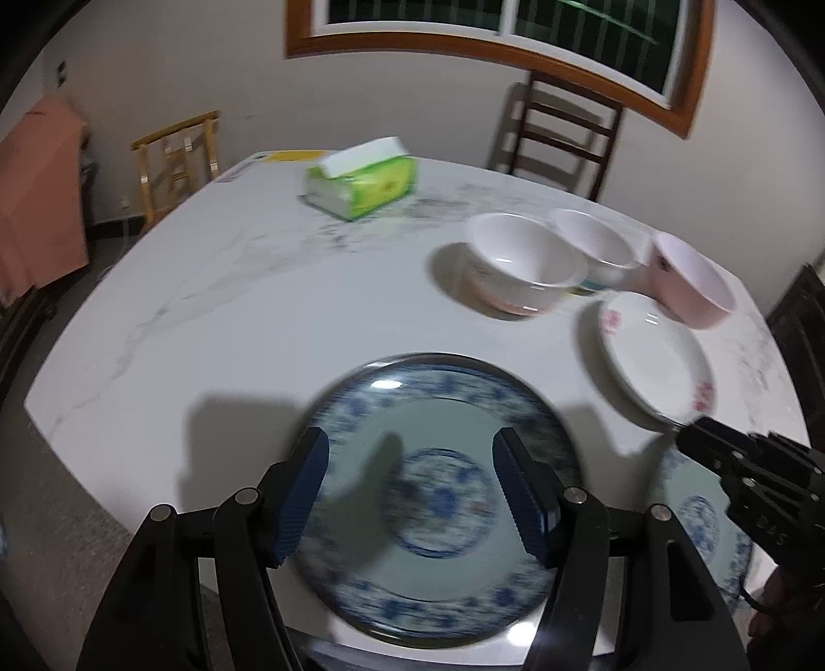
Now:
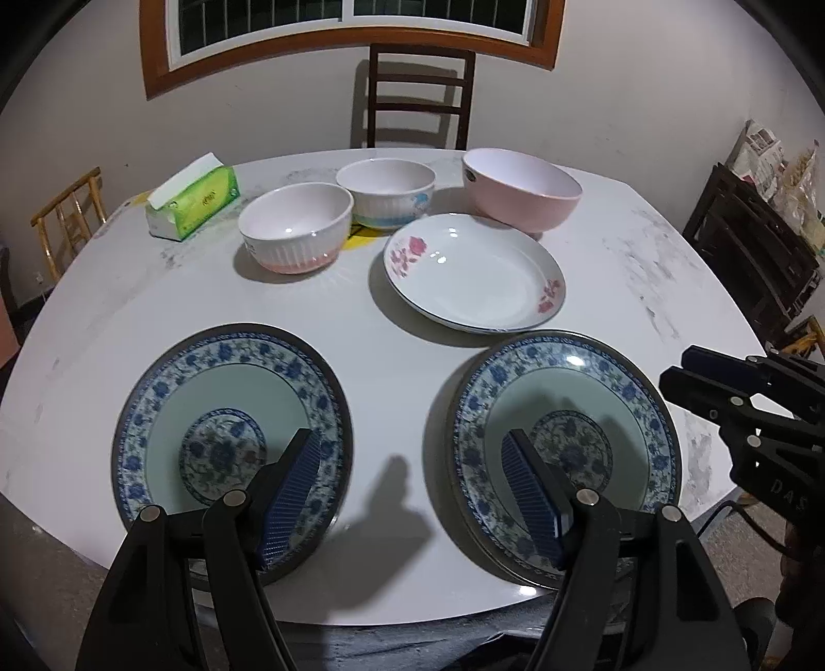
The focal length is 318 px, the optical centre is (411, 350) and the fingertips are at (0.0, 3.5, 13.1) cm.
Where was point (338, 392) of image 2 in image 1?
[580, 459]
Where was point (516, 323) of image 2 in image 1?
[682, 416]
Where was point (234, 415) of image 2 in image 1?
[458, 460]
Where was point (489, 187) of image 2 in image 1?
[676, 281]
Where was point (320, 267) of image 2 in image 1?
[536, 314]
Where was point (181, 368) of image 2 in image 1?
[389, 389]
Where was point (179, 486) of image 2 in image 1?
[377, 528]
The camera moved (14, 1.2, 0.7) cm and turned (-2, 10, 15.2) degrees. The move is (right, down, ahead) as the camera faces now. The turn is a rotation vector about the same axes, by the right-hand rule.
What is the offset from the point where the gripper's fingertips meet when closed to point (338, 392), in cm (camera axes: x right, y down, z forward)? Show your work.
Match in image 1: (580, 459)
Lens distortion: too large to triangulate
Depth ≈ 20.0 cm
Right of the camera = (x - centre x) × depth / focal length = (338 - 411) × 20.0 / 318 = -4.6 cm
Down from the camera = (y - centre y) × depth / focal length = (392 - 350) × 20.0 / 318 = 2.6 cm
From the fingertips = (right, down, depth) - fingertips = (-4.6, 2.6, 20.0) - (0.0, 3.5, 13.1) = (-4.6, -0.9, 6.9) cm
Would closing now pinch that exact spot? no
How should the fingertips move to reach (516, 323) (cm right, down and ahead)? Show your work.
Match in image 1: (682, 416)
Lens distortion: too large to triangulate
Depth ≈ 26.3 cm
Right of the camera ≈ 9.1 cm
Down from the camera ≈ -2.4 cm
From the fingertips = (right, down, depth) - fingertips = (9.1, -2.4, 26.3) - (0.0, 3.5, 13.1) = (9.1, -5.9, 13.2) cm
Would closing now pinch that exact spot? no
